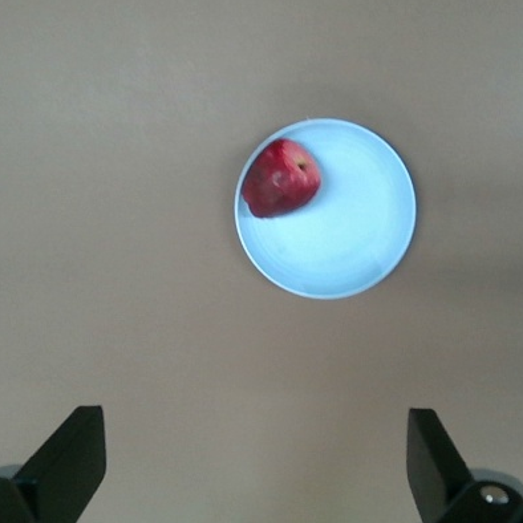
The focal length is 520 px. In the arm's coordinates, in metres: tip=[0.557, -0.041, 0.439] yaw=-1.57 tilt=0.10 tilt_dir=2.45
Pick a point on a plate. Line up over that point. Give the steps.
Plate: at (351, 227)
Where the gripper would land: (304, 235)
Offset right in the image ≈ 0.053 m
Offset up in the image ≈ 0.008 m
Image right, in the arm's axes = (cos(yaw), sin(yaw)) = (cos(-1.57), sin(-1.57)) = (0.001, -1.000)
Image up, in the arm's axes = (-sin(yaw), cos(yaw)) = (1.000, 0.001)
Move = offset right × image right + offset up × image up = 0.053 × (0.001, -1.000) + 0.008 × (1.000, 0.001) = (0.008, -0.053) m
Goal = tip + move = (0.557, -0.041) + (0.008, -0.053) = (0.565, -0.094) m
Distance to move = √(0.008² + (-0.053)²) = 0.054 m
Lined up to begin with (within 0.02 m)? 0.054 ≥ 0.02, so no
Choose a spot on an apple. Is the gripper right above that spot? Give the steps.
Apple: at (283, 179)
Where the gripper would land: (304, 235)
Offset right in the image ≈ -0.019 m
Offset up in the image ≈ 0.066 m
Image right, in the arm's axes = (cos(yaw), sin(yaw)) = (cos(-1.57), sin(-1.57)) = (0.001, -1.000)
Image up, in the arm's axes = (-sin(yaw), cos(yaw)) = (1.000, 0.001)
Move = offset right × image right + offset up × image up = -0.019 × (0.001, -1.000) + 0.066 × (1.000, 0.001) = (0.066, 0.019) m
Goal = tip + move = (0.557, -0.041) + (0.066, 0.019) = (0.623, -0.022) m
Distance to move = √(0.066² + 0.019²) = 0.069 m
Lined up (within 0.02 m)? 0.069 ≥ 0.02, so no
